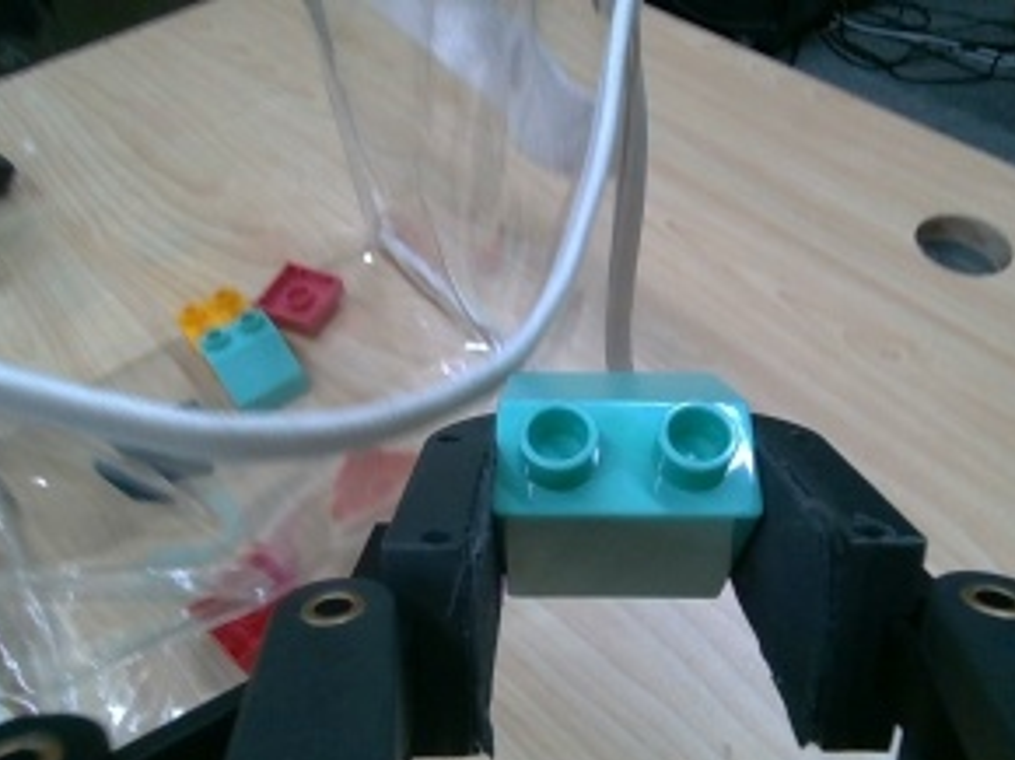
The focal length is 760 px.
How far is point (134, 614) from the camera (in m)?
0.285
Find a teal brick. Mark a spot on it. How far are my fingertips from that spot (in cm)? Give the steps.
Where the fingertips would meet: at (612, 479), depth ≈ 11.2 cm
Teal brick: at (246, 351), depth ≈ 32.9 cm
Forward = object depth − fingertip depth = 32.9 − 11.2 = 21.7 cm
Right of the fingertips ≈ -14.1 cm
Down from the fingertips ≈ -3.9 cm
Distance = √(forward² + right² + down²) = √(21.7² + (-14.1)² + (-3.9)²) = 26.2 cm
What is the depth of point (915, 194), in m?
0.429
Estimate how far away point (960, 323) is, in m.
0.368
